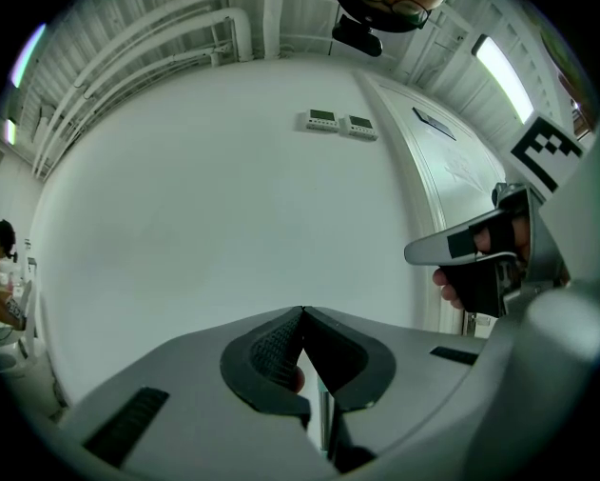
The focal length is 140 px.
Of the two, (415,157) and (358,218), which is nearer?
(358,218)

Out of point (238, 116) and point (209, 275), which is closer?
point (209, 275)

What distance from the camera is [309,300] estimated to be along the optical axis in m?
0.22

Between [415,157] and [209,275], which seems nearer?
[209,275]

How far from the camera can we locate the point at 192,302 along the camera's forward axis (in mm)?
201

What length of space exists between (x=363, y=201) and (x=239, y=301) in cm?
29.2

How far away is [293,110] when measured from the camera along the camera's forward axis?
0.33 m

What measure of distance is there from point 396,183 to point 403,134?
0.701 feet

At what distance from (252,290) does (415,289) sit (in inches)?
12.05

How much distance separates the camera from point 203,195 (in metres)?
0.25

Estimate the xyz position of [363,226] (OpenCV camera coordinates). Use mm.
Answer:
(120, -27, 256)

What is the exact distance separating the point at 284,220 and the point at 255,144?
0.673 feet

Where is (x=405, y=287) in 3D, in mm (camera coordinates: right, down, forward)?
(203, 91, 234)

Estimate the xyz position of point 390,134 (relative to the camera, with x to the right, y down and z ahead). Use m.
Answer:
(0.285, -0.334, 0.346)

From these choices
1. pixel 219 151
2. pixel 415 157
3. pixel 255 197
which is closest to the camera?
pixel 255 197

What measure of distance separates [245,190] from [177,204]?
15.3 centimetres

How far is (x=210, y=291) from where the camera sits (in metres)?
0.21

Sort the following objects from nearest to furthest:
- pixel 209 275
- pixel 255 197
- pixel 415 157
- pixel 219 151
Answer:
pixel 209 275 < pixel 255 197 < pixel 219 151 < pixel 415 157

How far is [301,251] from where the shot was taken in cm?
23.5

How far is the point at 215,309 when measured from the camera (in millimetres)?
203

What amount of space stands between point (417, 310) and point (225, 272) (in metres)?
0.37

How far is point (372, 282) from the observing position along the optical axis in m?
0.23

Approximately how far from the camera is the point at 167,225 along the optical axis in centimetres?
22.8
